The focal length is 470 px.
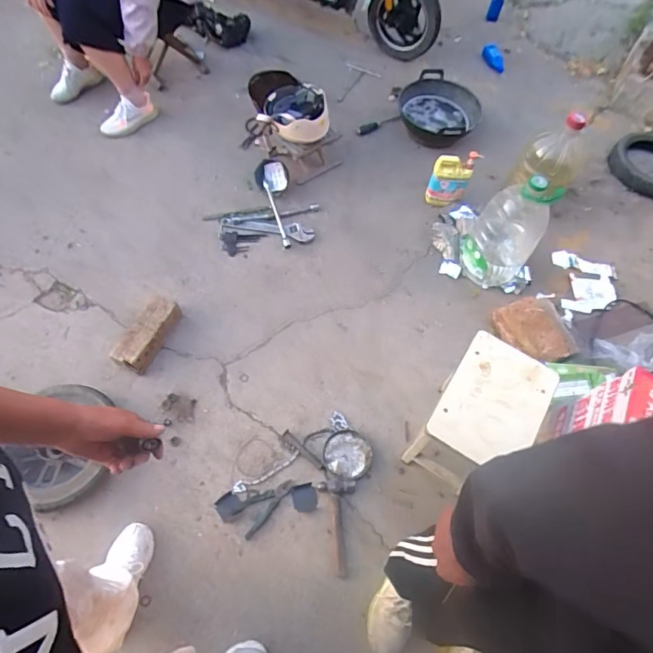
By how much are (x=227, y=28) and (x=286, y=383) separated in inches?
63.87

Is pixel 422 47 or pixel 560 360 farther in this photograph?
pixel 422 47

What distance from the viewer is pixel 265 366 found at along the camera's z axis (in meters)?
1.524

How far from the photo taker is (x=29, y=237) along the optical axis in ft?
5.391

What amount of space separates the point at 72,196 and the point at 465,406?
61.18 inches

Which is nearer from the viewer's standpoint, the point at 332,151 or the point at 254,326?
the point at 254,326

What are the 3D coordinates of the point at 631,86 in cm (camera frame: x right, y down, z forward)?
(150.7, -118.6, 229.9)

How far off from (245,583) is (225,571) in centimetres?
6.2

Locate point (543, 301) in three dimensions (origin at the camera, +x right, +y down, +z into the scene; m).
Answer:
(0.769, -0.090, 1.652)

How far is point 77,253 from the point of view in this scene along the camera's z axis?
5.403 ft

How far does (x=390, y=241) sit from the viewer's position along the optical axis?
1.814 m

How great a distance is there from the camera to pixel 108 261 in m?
1.644

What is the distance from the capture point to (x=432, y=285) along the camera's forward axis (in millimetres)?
1723

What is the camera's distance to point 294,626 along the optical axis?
119.1 cm

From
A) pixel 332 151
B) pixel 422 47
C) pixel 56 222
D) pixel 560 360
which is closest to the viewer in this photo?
pixel 560 360

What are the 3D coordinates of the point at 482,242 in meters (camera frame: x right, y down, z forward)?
(0.566, -0.305, 1.691)

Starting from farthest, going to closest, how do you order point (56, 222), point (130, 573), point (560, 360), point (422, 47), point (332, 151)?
1. point (422, 47)
2. point (332, 151)
3. point (56, 222)
4. point (560, 360)
5. point (130, 573)

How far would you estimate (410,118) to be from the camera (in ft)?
6.781

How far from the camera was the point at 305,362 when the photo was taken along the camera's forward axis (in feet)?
5.079

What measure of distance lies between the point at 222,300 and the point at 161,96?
1058 mm

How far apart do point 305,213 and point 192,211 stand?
1.415 ft

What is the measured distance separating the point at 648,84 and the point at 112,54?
7.930 ft

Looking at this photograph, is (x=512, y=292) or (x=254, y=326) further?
(x=512, y=292)
